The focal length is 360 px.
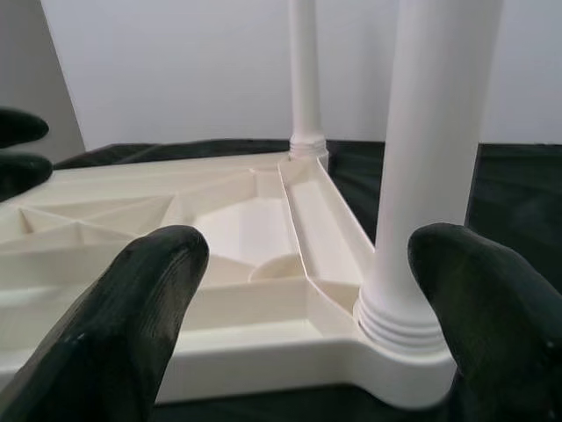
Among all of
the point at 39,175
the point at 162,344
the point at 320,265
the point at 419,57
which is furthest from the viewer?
the point at 320,265

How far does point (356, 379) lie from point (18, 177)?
0.209 m

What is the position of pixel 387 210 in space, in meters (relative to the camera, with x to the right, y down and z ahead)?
(0.048, 0.002, 0.158)

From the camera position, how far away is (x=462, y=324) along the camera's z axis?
7.7 cm

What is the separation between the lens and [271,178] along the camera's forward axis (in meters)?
0.437

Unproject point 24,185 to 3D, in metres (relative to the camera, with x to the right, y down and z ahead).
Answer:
(-0.140, -0.011, 0.192)

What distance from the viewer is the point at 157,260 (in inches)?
2.86

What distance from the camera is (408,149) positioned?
144 mm

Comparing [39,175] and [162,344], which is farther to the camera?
[39,175]

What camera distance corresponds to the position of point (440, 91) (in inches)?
5.19

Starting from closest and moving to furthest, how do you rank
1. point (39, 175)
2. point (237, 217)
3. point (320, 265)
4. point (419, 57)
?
1. point (419, 57)
2. point (39, 175)
3. point (320, 265)
4. point (237, 217)

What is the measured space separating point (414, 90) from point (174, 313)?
118 millimetres

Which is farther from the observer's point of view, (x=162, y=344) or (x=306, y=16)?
(x=306, y=16)

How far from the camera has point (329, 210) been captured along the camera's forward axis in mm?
371

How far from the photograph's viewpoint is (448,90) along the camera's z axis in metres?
0.131

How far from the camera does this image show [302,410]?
0.571 feet

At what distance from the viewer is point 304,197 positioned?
41.7 centimetres

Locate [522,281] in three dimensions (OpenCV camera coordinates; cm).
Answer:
(4.5, 1.4, 6.5)

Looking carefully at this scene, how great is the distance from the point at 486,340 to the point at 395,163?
93 mm

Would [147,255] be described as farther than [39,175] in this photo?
No

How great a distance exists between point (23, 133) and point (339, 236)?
9.92 inches
